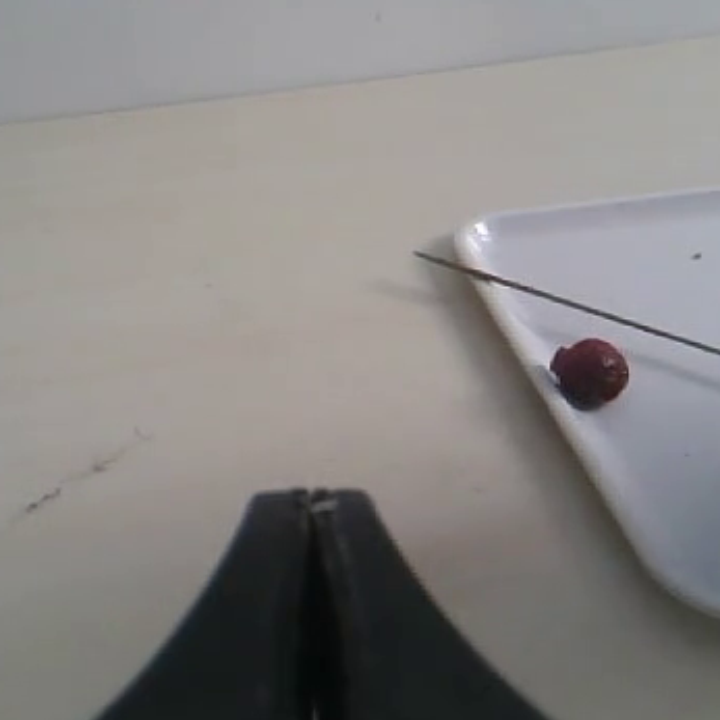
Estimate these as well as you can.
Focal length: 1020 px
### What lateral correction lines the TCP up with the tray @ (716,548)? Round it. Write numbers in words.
Fourteen centimetres right.

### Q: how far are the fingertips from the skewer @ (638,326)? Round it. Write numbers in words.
Thirty-seven centimetres.

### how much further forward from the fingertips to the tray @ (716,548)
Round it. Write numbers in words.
Twenty centimetres.

